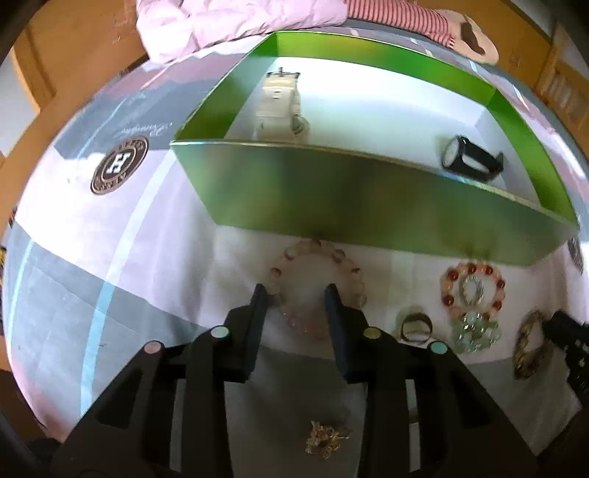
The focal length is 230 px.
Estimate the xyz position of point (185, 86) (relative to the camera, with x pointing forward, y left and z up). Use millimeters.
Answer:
(246, 155, 210)

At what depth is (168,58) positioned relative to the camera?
31.4 cm

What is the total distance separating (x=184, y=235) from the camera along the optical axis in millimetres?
136

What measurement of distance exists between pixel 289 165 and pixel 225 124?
0.07 metres

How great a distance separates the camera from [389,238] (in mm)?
120

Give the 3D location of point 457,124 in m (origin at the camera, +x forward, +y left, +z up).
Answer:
(0.203, -0.204, 0.136)

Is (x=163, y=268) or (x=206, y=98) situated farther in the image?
(x=163, y=268)

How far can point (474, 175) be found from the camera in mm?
142

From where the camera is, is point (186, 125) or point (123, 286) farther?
point (123, 286)

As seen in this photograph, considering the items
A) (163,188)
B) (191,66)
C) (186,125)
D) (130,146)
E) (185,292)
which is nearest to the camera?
(186,125)

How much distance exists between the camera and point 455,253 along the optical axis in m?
0.12

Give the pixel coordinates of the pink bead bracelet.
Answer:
(313,245)

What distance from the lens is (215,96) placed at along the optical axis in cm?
10.4

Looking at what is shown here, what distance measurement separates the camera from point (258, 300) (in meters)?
0.10

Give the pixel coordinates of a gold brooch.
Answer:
(324, 439)

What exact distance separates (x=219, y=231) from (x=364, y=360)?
0.368ft

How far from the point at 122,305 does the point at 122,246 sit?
0.151 feet

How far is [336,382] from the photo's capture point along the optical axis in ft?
0.33

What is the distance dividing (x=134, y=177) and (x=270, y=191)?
15.6 centimetres
